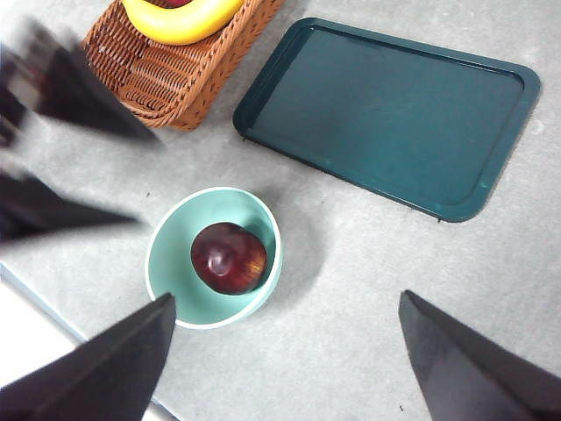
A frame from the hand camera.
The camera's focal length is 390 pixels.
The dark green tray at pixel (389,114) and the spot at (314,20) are sixteen centimetres apart.
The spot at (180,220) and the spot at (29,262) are twenty-one centimetres apart.
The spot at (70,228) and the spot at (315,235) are twenty-one centimetres apart.
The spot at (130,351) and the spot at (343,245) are twenty-seven centimetres apart.
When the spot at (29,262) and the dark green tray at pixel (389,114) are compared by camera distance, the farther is the spot at (29,262).
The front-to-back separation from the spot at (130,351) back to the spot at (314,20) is thirty-six centimetres.
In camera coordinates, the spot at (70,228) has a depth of twenty-one centimetres.
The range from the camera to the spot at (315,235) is thirty-six centimetres.
